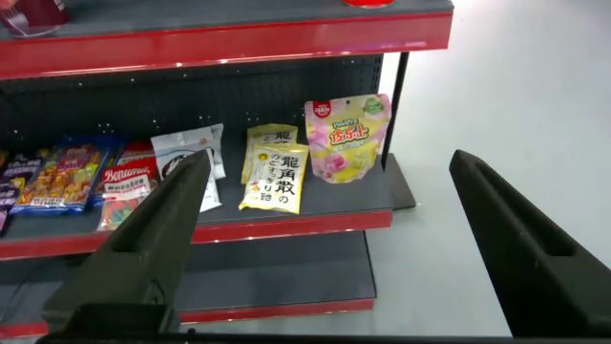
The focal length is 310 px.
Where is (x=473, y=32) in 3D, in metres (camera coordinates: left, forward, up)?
(-0.980, 1.849, 0.845)

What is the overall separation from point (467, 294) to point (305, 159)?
71.5 cm

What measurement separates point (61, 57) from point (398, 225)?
108.3cm

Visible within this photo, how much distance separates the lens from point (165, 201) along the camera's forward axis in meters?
0.10

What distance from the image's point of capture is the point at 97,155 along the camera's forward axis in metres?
0.77

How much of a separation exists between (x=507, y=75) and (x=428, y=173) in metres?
0.82

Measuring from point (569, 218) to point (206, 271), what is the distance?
1.35m

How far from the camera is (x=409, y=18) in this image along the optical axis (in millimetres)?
348

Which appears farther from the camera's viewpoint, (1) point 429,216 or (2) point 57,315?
(1) point 429,216

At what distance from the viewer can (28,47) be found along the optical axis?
0.34 meters

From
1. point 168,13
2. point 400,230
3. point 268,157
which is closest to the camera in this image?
point 168,13

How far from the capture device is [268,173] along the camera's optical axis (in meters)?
0.72

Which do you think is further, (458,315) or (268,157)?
(458,315)

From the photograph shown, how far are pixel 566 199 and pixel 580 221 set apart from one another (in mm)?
99

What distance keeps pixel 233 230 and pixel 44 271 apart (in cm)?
83.4

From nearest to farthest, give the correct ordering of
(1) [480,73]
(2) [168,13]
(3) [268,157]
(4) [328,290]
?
(2) [168,13] < (3) [268,157] < (4) [328,290] < (1) [480,73]

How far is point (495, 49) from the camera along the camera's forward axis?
5.796 feet

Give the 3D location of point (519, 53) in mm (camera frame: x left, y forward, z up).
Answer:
(-1185, 1750, 676)

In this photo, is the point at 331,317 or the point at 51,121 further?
the point at 331,317

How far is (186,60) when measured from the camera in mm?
356

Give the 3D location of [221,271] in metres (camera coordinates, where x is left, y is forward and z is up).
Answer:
(0.272, 1.016, -0.312)

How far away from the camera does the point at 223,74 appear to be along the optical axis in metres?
0.74

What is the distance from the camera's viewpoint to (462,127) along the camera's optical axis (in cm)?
146.9
